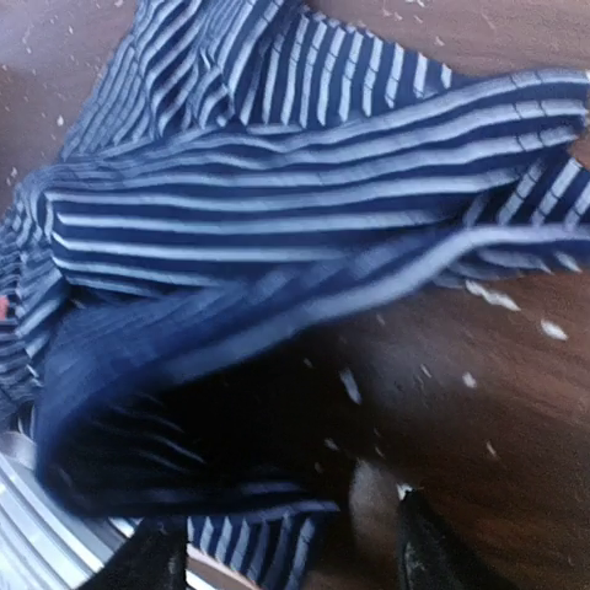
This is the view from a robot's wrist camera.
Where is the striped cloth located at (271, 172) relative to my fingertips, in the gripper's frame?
left by 5 mm / up by 74 mm / forward by 42 mm
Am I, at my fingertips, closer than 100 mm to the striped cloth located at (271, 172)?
yes
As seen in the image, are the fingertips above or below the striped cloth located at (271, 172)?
below
